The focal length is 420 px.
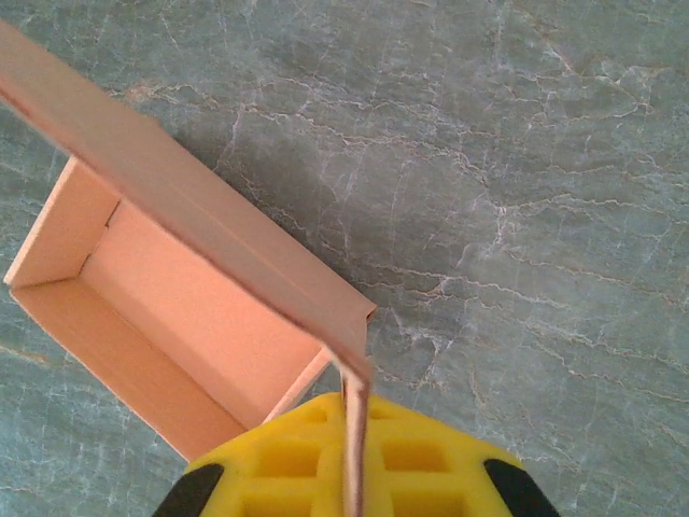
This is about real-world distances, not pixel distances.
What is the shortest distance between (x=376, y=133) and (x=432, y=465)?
6.81 inches

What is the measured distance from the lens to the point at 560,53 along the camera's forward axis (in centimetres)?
20.0

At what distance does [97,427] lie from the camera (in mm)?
247

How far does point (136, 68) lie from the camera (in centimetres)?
23.3

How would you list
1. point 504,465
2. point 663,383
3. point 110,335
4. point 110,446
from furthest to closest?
point 110,446
point 110,335
point 663,383
point 504,465

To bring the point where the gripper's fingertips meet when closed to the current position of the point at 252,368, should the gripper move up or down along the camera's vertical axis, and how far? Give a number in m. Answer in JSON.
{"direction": "down", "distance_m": 0.025}

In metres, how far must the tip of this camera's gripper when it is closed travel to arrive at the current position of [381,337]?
0.126

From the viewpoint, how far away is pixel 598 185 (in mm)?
200

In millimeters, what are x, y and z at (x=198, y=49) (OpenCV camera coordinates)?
(-82, -112, 227)

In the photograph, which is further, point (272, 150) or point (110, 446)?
point (110, 446)

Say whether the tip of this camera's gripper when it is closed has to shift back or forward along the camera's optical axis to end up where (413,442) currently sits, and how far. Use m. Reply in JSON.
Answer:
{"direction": "back", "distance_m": 0.022}

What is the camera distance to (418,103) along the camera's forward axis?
21.1 centimetres

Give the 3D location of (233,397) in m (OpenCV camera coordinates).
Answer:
(-0.063, 0.078, 0.228)

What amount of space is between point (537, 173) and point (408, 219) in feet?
0.216

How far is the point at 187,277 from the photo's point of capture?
225 mm

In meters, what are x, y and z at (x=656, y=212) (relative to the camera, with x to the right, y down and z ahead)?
(0.145, -0.020, 0.196)

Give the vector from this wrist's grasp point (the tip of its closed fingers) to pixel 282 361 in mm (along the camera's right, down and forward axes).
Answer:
(-35, 20, 127)

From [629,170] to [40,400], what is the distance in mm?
348

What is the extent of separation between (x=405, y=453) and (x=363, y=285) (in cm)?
14.8

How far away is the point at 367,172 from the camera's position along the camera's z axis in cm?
21.6

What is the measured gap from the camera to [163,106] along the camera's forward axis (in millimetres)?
231

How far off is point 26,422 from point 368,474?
0.286 m

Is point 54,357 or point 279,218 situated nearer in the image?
point 279,218

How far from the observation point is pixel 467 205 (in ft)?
0.687

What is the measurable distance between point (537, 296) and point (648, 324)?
52 mm

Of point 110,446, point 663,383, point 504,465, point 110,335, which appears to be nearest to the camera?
point 504,465

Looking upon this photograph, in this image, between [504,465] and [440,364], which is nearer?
[504,465]
